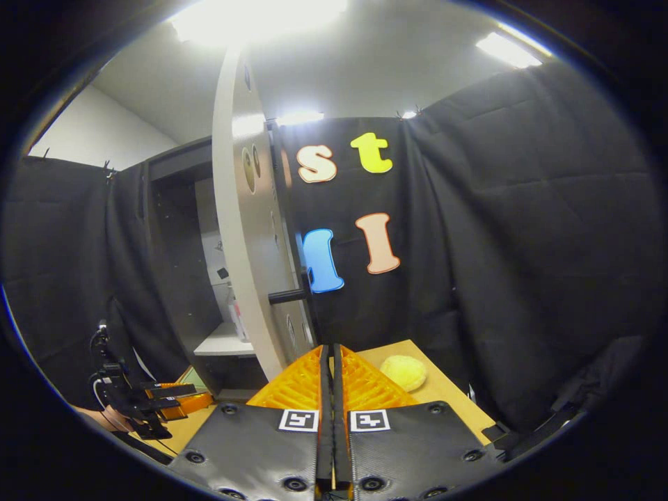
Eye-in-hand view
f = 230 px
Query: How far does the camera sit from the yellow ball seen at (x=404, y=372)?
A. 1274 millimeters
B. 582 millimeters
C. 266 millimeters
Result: B.
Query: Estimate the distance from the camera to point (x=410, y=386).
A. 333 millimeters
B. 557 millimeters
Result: B.
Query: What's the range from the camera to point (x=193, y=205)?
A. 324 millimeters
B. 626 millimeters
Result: B.
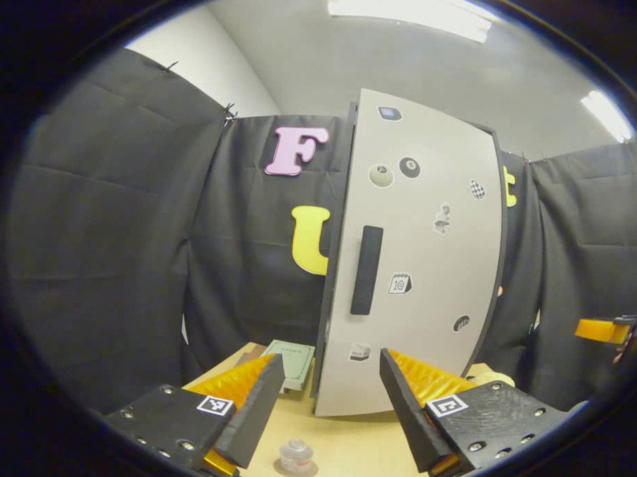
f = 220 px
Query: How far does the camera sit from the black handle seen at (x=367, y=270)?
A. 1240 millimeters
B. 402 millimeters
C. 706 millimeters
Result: B.
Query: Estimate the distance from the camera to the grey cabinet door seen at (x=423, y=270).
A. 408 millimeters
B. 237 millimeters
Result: A.
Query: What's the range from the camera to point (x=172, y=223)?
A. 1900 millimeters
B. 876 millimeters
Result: B.
